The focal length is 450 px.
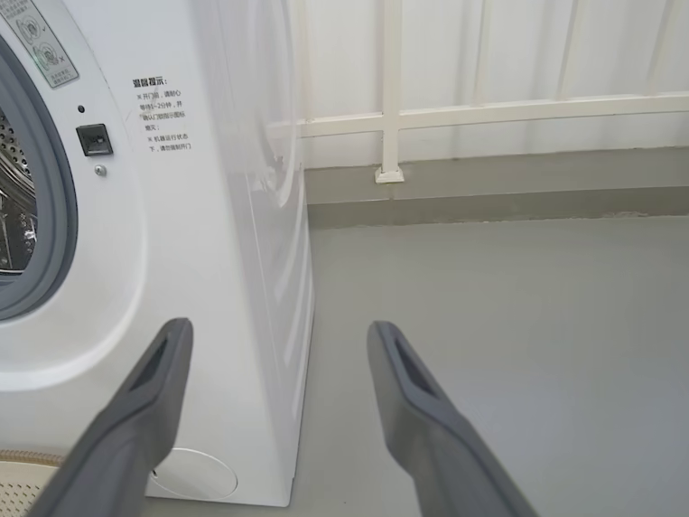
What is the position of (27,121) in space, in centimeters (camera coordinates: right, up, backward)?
(-22.0, 9.6, -27.6)

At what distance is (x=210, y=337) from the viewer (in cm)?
35.8

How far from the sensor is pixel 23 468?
429mm

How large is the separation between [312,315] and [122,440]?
74.2 cm

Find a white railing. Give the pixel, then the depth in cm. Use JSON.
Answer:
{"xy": [547, 107], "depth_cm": 105.8}

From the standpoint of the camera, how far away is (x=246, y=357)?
37.0cm

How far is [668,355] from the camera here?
72.0cm

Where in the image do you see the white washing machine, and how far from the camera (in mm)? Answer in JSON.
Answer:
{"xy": [195, 234], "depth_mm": 306}

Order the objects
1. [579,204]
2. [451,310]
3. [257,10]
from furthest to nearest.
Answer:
[579,204]
[451,310]
[257,10]

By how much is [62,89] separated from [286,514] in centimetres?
49.7

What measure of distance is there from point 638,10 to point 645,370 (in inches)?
30.25

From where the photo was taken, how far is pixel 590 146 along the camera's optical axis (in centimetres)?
121.9

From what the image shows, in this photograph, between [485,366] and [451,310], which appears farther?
[451,310]

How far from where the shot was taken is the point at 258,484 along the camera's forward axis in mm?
471

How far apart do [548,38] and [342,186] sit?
539 mm

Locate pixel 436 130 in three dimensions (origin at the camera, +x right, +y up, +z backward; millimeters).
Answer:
(230, 322, -1177)

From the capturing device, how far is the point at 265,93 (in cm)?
41.1

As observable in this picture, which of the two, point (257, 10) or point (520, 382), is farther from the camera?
point (520, 382)

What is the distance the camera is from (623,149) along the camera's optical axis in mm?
1228
